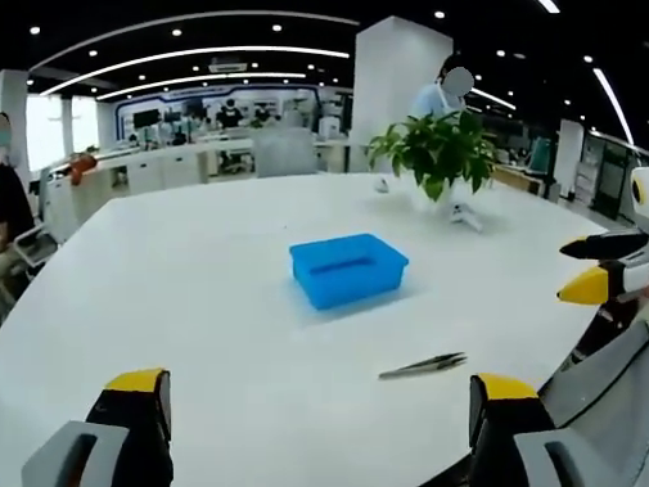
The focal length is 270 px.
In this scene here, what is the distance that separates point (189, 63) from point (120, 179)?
3.129 meters

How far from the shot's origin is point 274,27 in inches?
118.20

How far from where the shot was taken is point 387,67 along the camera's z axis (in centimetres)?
267.9

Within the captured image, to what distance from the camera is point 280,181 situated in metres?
1.083

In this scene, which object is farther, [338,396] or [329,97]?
[329,97]

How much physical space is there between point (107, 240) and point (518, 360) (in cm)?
91.1

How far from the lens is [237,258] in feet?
1.674

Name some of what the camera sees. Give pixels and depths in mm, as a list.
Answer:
- blue rectangular container (346,267): 492 mm

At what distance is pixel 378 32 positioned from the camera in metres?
2.627

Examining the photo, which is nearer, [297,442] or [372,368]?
[297,442]

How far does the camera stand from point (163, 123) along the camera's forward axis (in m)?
4.327

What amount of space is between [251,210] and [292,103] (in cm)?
482.6

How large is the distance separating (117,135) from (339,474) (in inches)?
269.51

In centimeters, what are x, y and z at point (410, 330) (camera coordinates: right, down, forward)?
(12.0, 12.2, 35.1)

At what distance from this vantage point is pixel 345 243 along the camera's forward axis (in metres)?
0.494

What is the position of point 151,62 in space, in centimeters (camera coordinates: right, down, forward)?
(-340.0, -355.3, 360.0)

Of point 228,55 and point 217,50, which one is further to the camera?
point 228,55

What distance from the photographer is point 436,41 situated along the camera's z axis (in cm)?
251.2
